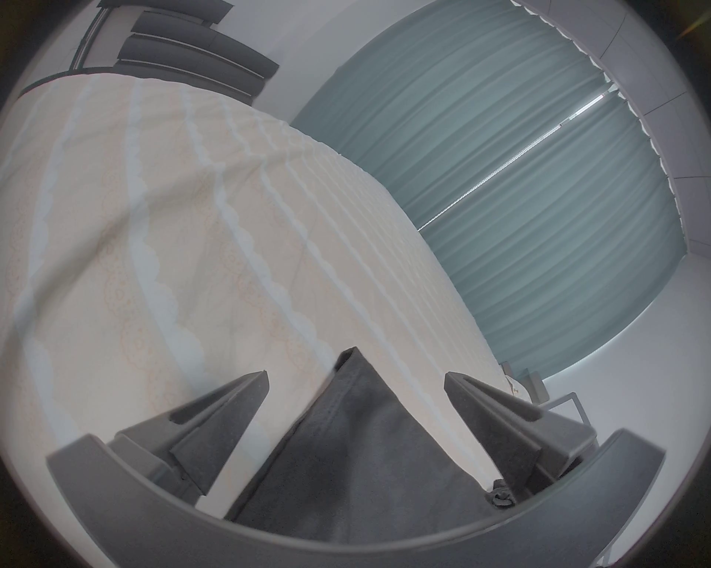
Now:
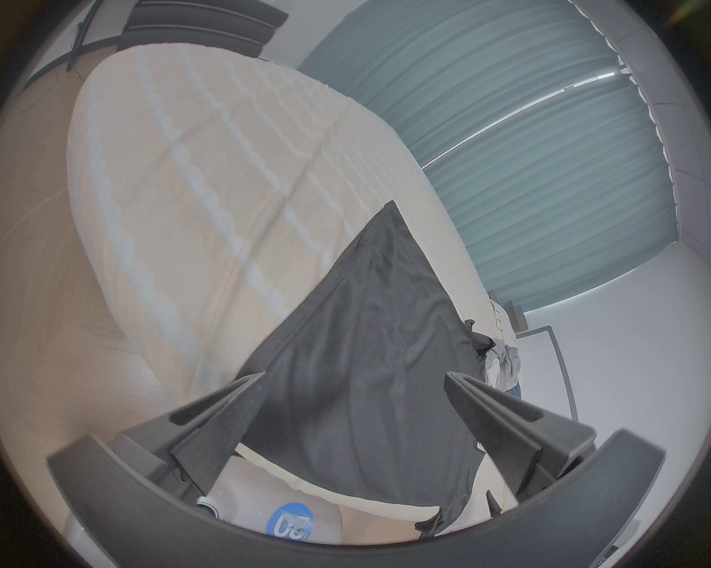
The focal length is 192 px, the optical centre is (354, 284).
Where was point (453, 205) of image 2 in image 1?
[456, 270]
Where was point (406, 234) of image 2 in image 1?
[393, 426]
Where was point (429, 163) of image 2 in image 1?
[427, 224]
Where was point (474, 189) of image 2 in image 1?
[480, 250]
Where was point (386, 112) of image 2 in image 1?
[377, 170]
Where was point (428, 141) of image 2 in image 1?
[424, 199]
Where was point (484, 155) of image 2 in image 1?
[487, 210]
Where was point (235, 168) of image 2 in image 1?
out of view
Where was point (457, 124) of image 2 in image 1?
[455, 177]
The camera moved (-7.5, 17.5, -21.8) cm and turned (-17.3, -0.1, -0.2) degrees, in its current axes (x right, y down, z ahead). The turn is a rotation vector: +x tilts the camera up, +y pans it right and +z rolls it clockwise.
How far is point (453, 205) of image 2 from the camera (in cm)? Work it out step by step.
Match in image 1: (456, 270)
Lens distortion: too large to triangulate
Depth by eye ≈ 143.5 cm
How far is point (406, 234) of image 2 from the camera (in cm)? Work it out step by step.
Match in image 1: (393, 426)
Lens distortion: too large to triangulate
Depth by eye ≈ 38.3 cm
